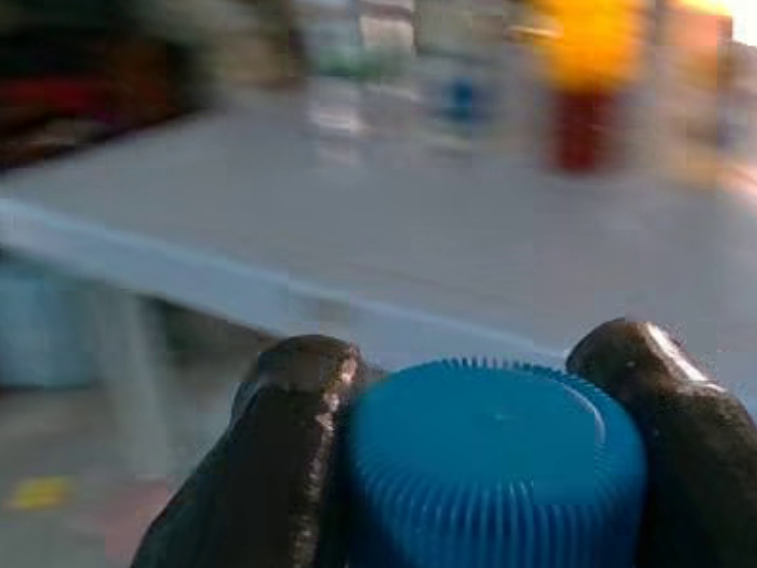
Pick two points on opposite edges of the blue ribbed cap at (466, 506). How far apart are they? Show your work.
Real size ≈ 2.5 cm
Endpoints: (354, 506), (641, 506)
Size in pixels = 641 - 354 = 287 px
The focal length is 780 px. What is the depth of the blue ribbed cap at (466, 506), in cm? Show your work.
Depth = focal length * real size / size in pixels = 780 * 2.5 / 287 = 6.8 cm
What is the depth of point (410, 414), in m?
0.075
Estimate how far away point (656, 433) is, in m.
0.073
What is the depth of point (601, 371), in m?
0.085
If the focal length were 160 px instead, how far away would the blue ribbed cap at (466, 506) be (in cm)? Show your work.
Depth = focal length * real size / size in pixels = 160 * 2.5 / 287 = 1.4 cm
